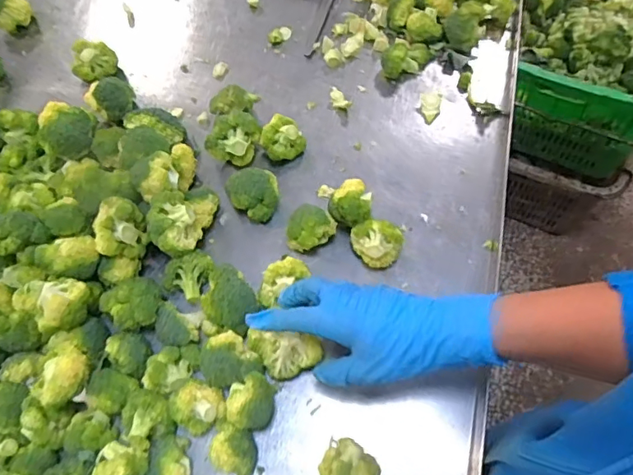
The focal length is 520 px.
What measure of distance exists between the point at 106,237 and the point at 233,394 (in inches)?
7.74

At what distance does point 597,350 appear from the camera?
0.349 metres

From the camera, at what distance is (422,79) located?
2.156 feet

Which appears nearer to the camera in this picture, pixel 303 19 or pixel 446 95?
pixel 446 95

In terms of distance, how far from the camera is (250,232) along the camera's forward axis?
57.1 cm

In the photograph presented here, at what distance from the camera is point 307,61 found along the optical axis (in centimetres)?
68.4

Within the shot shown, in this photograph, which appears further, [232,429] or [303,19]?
[303,19]

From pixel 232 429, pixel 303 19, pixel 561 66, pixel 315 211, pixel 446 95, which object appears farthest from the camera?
pixel 561 66

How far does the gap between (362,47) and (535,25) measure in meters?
0.707

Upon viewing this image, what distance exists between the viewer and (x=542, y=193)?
1.261 metres

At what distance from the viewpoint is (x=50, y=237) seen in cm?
52.8

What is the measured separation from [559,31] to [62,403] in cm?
118.7

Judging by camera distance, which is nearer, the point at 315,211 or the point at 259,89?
the point at 315,211

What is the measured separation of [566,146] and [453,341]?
91.1cm

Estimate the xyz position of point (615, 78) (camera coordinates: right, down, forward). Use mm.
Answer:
(623, -332, 1084)

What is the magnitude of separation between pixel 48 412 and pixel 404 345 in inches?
12.71

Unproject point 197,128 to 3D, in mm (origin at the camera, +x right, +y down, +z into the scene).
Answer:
(-147, -134, 641)

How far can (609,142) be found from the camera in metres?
1.056

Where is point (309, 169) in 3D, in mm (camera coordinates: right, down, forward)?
(-8, -78, 602)

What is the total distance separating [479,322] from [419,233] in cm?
18.6

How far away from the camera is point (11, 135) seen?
619mm

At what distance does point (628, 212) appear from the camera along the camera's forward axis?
141.6 cm

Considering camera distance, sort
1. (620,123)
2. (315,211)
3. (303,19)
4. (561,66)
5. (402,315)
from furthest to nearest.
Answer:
(561,66)
(620,123)
(303,19)
(315,211)
(402,315)
